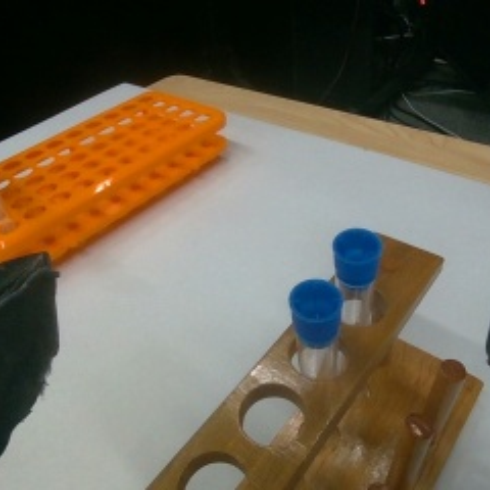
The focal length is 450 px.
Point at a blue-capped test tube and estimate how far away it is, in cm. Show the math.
Pixel: (315, 295)
Opposite edges: (295, 329), (337, 329)
Size in pixels = 337 - 295 = 42 px
Physical size ≈ 1.3 cm
Distance from the camera = focal length * physical size / size in pixels = 450 * 1.3 / 42 = 13.9 cm
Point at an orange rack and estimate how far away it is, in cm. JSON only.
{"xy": [84, 178], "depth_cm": 36.9}
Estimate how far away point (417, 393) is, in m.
0.223
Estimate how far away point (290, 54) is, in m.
1.491
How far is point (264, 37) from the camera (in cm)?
152.0
